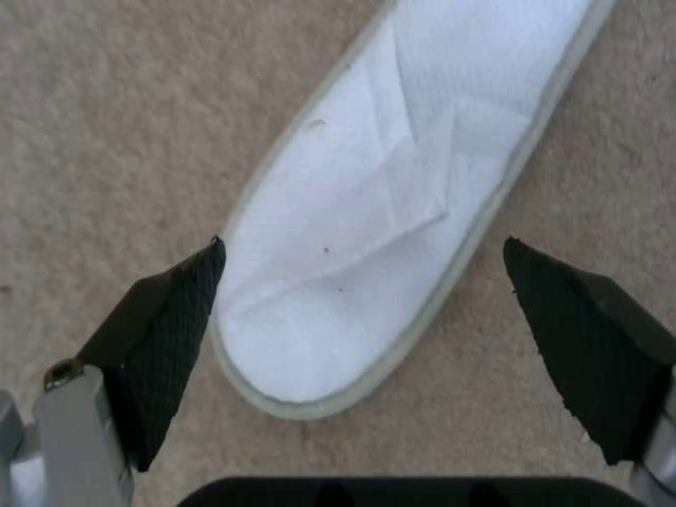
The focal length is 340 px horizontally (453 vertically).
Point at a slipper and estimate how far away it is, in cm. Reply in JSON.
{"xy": [394, 212], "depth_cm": 16.1}
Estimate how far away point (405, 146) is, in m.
0.158
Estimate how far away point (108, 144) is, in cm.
21.8
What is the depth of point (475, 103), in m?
0.157
